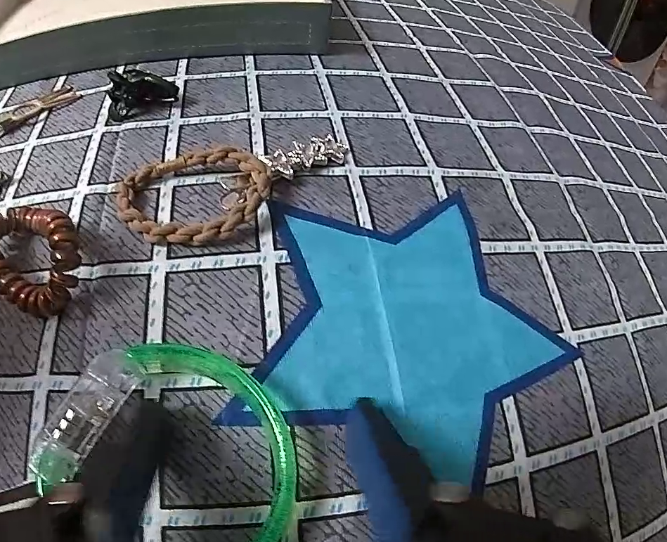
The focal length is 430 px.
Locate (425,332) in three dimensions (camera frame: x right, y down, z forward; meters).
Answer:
(0.032, 0.021, 0.148)

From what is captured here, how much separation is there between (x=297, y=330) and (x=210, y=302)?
0.031 metres

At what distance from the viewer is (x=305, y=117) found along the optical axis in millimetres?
204

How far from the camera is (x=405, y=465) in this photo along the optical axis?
0.089m

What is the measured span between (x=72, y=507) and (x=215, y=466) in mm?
54

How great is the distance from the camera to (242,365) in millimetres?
131

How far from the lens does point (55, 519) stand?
0.057 meters

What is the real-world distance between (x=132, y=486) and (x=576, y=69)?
0.430 m

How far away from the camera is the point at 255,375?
13.0cm

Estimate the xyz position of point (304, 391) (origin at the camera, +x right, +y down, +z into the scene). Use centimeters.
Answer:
(-0.8, 3.7, 12.9)

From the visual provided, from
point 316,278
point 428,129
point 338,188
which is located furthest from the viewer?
point 428,129

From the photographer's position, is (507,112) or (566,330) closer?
(566,330)

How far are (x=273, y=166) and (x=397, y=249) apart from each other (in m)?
0.059

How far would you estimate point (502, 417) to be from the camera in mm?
134

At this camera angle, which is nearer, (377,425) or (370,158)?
(377,425)

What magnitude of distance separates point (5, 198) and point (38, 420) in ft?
0.364

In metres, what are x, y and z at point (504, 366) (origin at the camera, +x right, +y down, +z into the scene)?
(0.063, 0.033, 0.145)

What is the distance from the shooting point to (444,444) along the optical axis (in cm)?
12.7

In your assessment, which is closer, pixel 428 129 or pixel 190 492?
pixel 190 492

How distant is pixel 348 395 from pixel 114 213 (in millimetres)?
114

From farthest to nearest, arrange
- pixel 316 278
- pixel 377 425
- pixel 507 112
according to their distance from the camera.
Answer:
pixel 507 112 → pixel 316 278 → pixel 377 425

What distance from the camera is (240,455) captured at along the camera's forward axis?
11.5 centimetres

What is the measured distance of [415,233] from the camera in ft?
0.564
